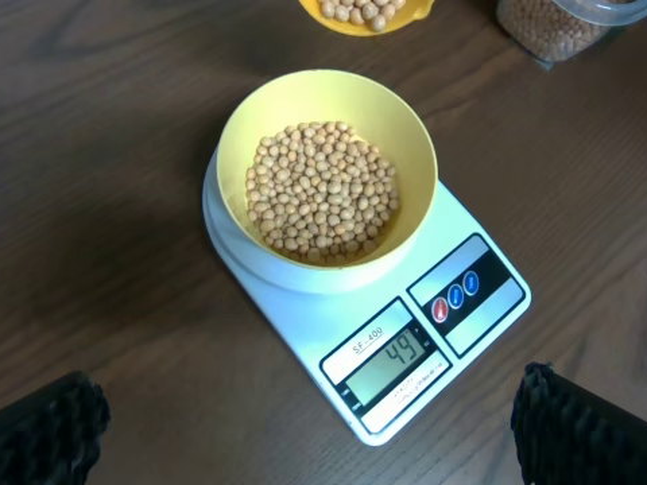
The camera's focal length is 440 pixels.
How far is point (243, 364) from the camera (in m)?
0.278
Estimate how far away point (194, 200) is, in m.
0.311
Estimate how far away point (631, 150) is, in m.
0.360
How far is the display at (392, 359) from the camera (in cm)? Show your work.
Actual size ≈ 5.0 cm
Opposite edges: (355, 393), (415, 340)
Apparent size = √((415 - 355)² + (393 - 340)²) = 80 px
Distance from the camera = focal length · actual size / apparent size = 440 · 5.0 / 80 = 27.5 cm
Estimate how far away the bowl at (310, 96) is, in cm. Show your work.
Actual size ≈ 13.0 cm
Opposite edges: (295, 73), (364, 283)
Apparent size = √((364 - 295)² + (283 - 73)²) = 221 px
Distance from the camera = focal length · actual size / apparent size = 440 · 13.0 / 221 = 25.9 cm
